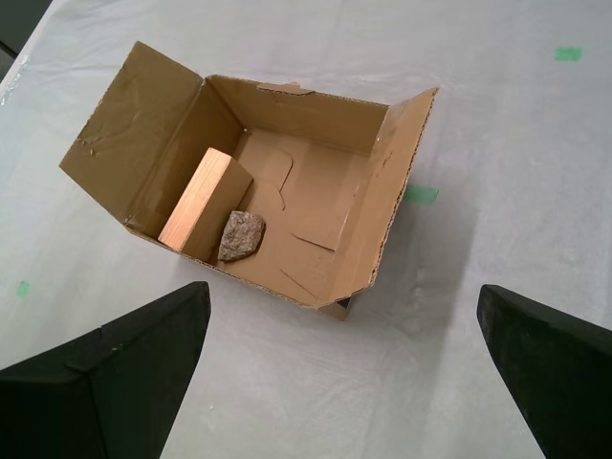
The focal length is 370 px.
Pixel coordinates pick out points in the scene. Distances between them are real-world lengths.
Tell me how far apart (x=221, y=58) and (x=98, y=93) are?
24.3 cm

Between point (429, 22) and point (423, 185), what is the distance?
0.24 m

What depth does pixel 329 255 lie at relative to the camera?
1.391 ft

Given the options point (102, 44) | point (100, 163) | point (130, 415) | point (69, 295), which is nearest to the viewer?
point (130, 415)

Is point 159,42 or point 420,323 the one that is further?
point 159,42

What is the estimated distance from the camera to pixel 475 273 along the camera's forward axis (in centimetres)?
37.7

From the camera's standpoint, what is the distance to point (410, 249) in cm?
40.4

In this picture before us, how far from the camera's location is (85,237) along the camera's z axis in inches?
21.35

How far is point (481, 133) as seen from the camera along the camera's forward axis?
426 mm

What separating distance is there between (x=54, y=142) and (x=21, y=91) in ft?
0.64

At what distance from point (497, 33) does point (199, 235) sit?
1.460 feet

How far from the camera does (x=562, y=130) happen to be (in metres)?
0.40

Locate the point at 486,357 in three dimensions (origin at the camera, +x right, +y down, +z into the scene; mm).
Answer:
(165, 118, 349)

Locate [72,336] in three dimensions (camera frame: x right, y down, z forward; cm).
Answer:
(-31.7, 13.8, 48.9)

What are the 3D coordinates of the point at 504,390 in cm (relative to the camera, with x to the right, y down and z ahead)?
(17.6, 14.5, 33.6)

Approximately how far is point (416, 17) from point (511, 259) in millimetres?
357

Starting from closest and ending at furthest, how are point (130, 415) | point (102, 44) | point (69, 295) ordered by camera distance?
point (130, 415), point (69, 295), point (102, 44)

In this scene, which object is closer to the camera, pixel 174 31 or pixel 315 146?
pixel 315 146

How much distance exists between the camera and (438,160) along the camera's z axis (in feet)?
1.41

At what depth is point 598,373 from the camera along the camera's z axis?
0.07m

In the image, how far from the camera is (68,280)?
523 millimetres

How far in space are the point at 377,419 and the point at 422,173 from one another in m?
0.27

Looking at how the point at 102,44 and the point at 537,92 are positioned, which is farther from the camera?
the point at 102,44
